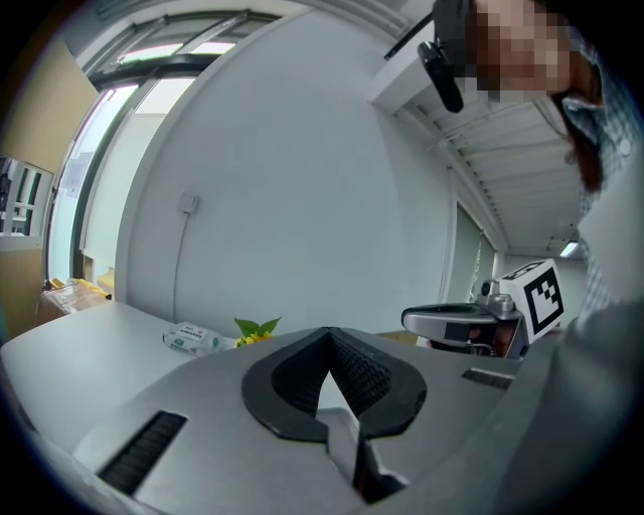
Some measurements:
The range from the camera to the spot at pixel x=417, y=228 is 1.038m.
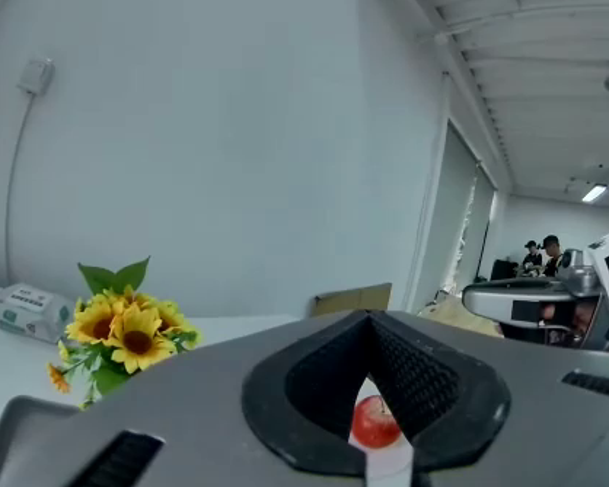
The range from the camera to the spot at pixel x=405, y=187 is 1.207m.
